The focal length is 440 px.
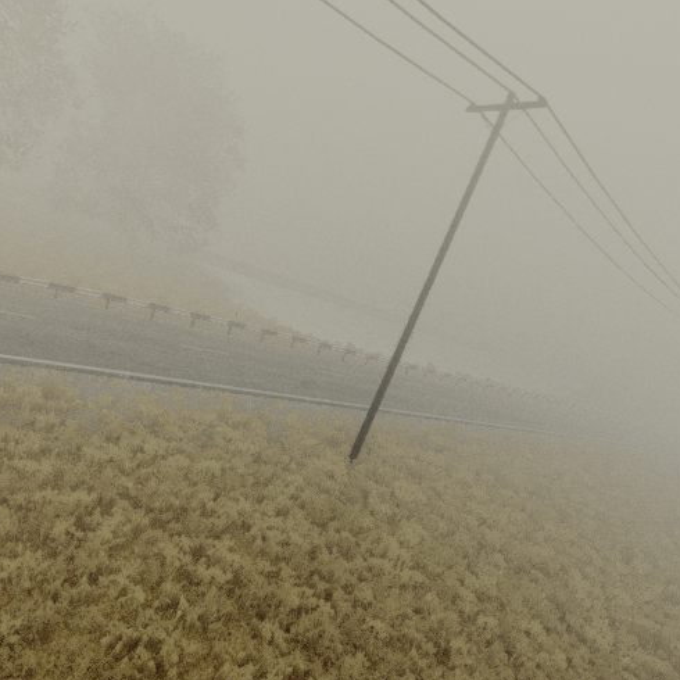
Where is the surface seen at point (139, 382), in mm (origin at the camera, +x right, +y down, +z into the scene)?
(-6670, 1468, 15035)

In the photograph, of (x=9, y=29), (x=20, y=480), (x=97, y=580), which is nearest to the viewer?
(x=97, y=580)

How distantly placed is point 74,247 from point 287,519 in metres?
27.8

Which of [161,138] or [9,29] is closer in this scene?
[9,29]

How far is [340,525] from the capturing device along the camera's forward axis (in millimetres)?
11155

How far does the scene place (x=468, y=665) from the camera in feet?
27.3

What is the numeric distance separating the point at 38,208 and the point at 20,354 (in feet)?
114

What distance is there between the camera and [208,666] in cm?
670

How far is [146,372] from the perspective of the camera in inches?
616

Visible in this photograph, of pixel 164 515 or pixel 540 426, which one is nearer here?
pixel 164 515

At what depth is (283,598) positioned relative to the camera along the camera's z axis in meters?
7.83

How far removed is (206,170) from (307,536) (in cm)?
3132

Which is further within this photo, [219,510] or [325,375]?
[325,375]

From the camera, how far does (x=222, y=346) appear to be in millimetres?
21671

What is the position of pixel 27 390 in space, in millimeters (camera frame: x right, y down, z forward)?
(-7819, 1312, 11366)

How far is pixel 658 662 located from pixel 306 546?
888 cm

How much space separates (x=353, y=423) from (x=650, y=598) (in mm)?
11520

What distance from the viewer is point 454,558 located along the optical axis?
37.4 feet

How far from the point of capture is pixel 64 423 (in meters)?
11.3

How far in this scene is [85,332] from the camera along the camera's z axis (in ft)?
55.3

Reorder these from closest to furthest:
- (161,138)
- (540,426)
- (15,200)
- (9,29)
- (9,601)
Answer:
(9,601), (9,29), (540,426), (161,138), (15,200)
